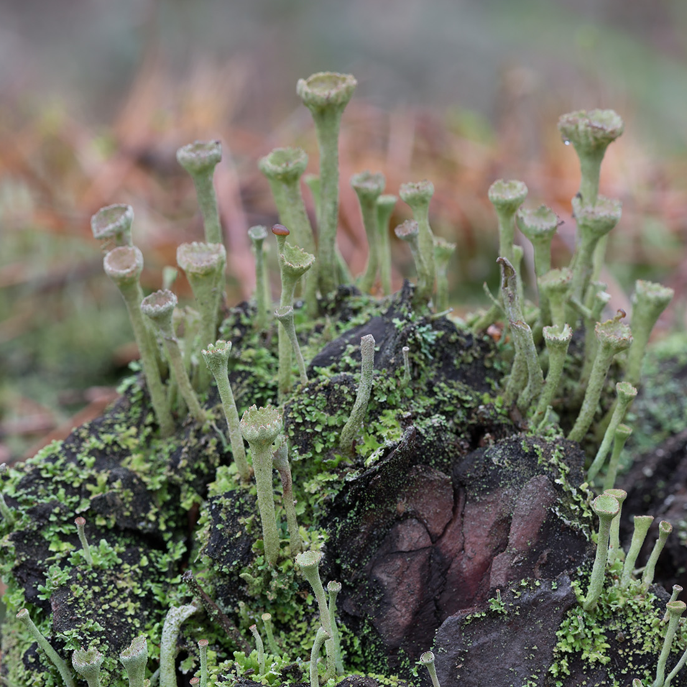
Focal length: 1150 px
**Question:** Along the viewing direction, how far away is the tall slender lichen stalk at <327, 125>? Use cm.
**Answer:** 11.9 centimetres

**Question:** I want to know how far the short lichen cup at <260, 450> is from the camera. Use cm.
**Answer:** 10.0 centimetres

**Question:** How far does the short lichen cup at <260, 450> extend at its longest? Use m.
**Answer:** 0.014 metres

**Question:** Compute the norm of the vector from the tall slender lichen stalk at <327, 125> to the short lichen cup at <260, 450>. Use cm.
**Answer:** 3.7 centimetres

